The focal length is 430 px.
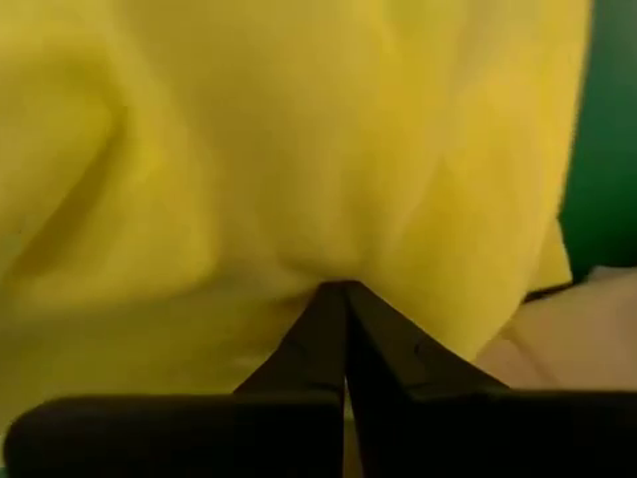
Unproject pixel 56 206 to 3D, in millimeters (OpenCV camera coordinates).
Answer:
(-53, -7, 83)

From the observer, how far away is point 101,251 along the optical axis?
3.44 inches

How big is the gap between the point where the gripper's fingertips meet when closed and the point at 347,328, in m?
0.026

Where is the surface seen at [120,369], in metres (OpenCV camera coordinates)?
(-0.047, 0.031, 0.098)

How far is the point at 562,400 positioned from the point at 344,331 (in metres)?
0.046

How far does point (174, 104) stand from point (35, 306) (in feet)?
0.165

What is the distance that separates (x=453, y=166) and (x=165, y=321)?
0.267 feet

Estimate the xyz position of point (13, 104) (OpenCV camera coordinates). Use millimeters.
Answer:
(-55, -24, 74)

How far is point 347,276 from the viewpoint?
109 mm

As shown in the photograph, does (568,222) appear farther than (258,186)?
Yes

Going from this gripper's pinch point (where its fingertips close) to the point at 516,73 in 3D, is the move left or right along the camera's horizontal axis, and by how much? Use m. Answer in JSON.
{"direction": "right", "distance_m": 0.046}

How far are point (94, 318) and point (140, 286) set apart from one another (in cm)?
1.3

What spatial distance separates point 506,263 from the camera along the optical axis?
0.123m

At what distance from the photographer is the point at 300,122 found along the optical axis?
3.72 inches

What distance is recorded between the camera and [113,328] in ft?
0.307

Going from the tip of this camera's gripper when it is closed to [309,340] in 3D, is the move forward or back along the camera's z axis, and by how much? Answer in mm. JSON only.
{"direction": "back", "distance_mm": 36}

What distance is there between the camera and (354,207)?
0.104 meters

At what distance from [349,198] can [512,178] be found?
0.048 meters

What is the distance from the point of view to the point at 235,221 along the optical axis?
98 mm

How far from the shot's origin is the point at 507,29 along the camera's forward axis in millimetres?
109

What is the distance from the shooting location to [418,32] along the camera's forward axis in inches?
3.98

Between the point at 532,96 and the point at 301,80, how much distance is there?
0.065 meters

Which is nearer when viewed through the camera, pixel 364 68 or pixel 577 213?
pixel 364 68

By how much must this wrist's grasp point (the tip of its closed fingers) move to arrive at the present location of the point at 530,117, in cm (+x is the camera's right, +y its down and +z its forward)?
(5.2, -5.1, 0.8)
